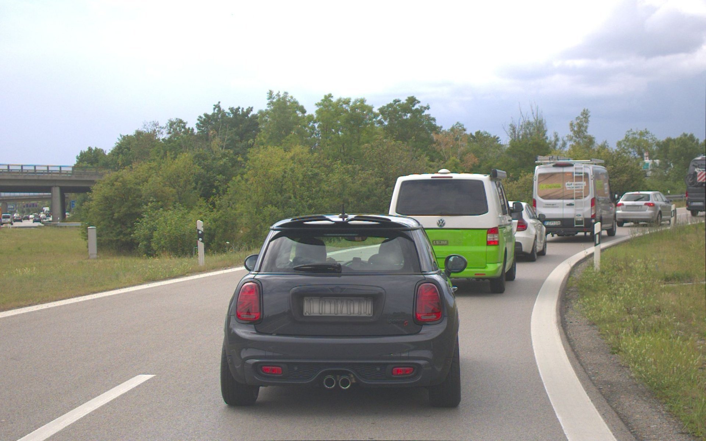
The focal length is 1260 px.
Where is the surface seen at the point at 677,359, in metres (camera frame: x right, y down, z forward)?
(2.94, 1.29, 11.35)

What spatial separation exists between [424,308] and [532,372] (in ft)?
9.85

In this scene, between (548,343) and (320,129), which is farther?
(320,129)

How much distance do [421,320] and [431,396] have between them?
830 millimetres

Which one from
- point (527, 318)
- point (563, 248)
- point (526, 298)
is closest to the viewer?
point (527, 318)

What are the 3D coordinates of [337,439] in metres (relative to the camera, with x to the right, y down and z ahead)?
(-0.09, 1.44, 8.17)

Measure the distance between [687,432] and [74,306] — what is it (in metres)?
11.3

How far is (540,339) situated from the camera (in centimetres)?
1388

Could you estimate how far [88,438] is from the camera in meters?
8.12

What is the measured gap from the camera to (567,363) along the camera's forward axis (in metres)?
11.9

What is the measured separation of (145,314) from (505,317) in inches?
190

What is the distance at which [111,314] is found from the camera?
16.9m

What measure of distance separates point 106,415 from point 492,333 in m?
6.47

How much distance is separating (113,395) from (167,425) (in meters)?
1.29

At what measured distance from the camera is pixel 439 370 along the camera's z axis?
28.1 feet

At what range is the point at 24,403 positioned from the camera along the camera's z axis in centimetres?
951

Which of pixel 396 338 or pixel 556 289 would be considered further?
pixel 556 289

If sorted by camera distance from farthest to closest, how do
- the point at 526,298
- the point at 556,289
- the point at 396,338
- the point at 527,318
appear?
the point at 556,289 → the point at 526,298 → the point at 527,318 → the point at 396,338

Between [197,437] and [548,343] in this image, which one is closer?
[197,437]

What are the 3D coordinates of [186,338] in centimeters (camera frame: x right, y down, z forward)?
(-183, 135, 1400)

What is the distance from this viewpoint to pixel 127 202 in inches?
2187

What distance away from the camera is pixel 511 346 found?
13.2m

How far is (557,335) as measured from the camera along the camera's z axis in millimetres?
14368
